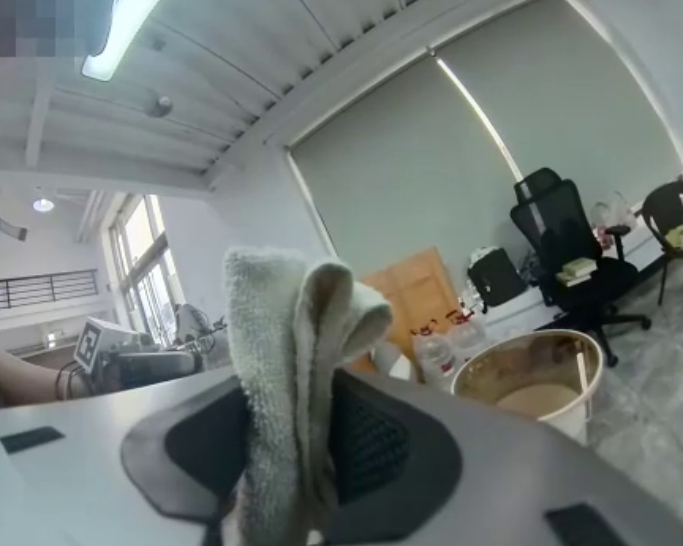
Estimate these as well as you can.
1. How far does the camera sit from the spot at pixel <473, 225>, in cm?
~198.2 cm.
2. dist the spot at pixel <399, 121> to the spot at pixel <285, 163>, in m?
~1.215 m.
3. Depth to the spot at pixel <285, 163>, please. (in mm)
~2295 mm.
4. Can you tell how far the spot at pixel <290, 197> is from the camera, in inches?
~90.6 in.
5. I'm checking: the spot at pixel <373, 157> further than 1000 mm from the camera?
Yep.
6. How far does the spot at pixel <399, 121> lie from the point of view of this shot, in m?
~2.004 m.
